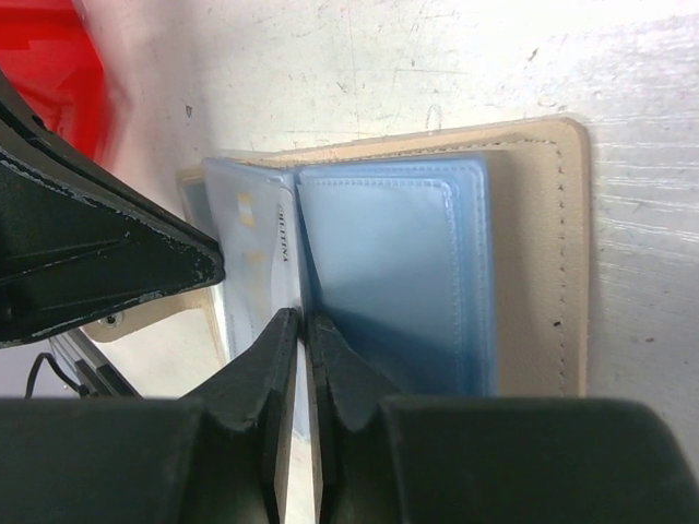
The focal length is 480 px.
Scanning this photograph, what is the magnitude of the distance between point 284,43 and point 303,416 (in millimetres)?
130

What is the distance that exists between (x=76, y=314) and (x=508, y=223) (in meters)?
0.145

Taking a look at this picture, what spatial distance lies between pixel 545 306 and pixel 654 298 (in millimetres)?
19

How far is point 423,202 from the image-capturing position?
0.102m

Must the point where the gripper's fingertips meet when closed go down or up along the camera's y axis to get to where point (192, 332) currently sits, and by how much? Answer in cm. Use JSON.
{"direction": "down", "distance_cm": 2.0}

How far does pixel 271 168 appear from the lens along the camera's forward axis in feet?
0.472

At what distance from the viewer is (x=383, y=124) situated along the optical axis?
116 millimetres

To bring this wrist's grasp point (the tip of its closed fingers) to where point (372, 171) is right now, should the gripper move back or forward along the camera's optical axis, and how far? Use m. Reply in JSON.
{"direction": "back", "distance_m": 0.037}

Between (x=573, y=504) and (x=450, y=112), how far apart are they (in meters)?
0.086

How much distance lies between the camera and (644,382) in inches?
3.56

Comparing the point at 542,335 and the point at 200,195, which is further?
the point at 200,195

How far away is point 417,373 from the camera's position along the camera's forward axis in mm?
119

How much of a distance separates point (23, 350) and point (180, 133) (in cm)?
66.1

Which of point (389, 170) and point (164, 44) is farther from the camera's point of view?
point (164, 44)

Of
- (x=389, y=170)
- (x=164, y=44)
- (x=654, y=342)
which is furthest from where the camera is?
(x=164, y=44)

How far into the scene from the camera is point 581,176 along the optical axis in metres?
0.086

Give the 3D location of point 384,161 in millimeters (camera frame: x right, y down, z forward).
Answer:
(8, -23, 109)

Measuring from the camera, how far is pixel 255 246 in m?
0.160

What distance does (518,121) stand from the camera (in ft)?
0.301

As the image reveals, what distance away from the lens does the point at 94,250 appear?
0.514 feet

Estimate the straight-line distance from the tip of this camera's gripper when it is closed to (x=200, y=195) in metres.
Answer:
0.072

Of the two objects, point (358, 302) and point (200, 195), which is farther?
point (200, 195)

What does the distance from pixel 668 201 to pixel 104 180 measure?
0.159m

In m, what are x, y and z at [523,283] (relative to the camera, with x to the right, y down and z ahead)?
(0.035, 0.004, 0.100)

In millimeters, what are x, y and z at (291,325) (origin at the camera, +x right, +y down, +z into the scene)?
(-16, 17, 129)

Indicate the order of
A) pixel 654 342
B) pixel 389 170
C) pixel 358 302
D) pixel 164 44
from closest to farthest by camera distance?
pixel 654 342, pixel 389 170, pixel 358 302, pixel 164 44

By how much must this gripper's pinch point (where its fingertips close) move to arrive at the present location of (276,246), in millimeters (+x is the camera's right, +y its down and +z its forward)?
(-7, -23, 0)
